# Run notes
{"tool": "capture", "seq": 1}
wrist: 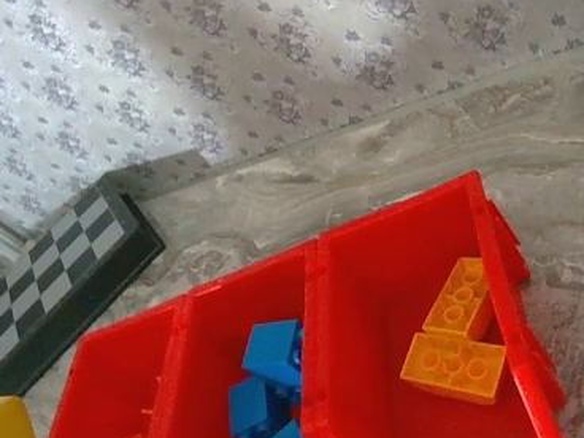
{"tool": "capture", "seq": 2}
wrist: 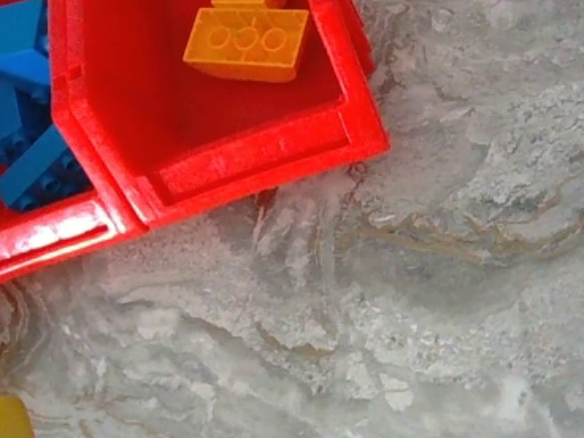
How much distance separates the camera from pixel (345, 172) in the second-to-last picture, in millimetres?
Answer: 596
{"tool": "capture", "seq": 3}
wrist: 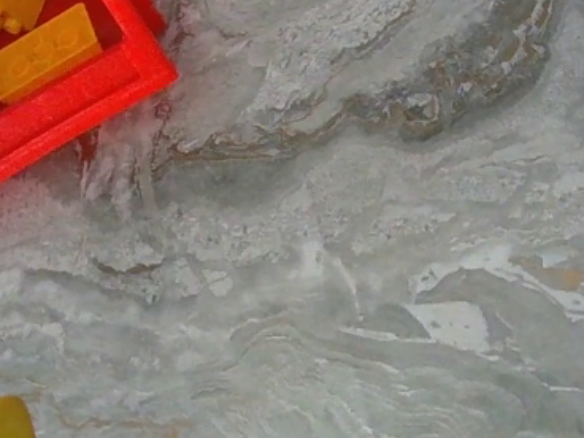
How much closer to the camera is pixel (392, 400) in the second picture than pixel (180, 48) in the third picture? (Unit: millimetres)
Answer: 87
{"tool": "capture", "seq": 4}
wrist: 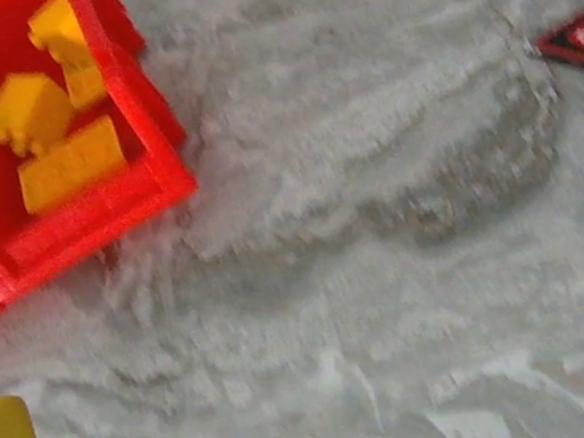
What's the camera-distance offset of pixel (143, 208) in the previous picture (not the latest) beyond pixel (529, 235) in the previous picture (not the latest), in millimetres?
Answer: 67
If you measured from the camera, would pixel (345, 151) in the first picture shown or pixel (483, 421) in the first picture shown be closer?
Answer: pixel (483, 421) in the first picture shown
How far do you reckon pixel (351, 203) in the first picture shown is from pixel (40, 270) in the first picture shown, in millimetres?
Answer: 415
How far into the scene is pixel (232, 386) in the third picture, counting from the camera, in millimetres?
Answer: 283
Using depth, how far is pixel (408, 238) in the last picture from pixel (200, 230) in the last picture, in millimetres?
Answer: 116
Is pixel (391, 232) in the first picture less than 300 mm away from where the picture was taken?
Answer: no
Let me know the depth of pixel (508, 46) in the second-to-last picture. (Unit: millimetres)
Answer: 283
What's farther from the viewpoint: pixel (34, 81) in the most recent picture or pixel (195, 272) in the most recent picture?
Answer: pixel (34, 81) in the most recent picture
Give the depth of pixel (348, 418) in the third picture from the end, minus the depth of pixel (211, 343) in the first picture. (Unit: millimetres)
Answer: -208
